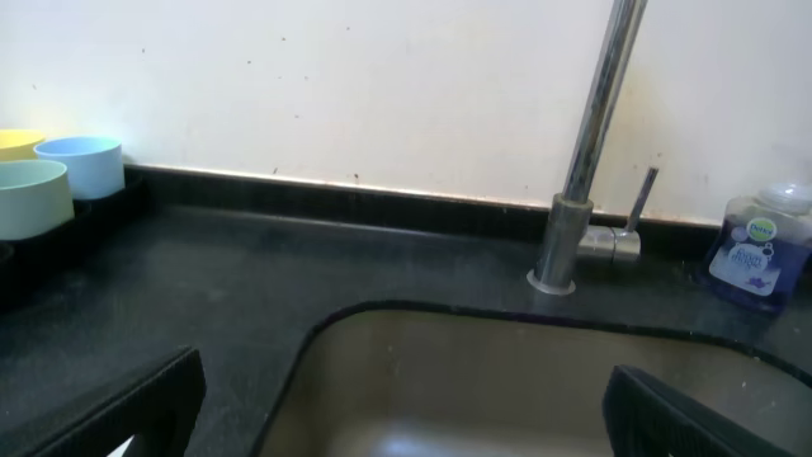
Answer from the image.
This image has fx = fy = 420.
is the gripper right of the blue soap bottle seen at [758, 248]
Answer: No
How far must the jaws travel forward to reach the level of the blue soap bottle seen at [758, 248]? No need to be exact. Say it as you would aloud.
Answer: Twenty-six centimetres
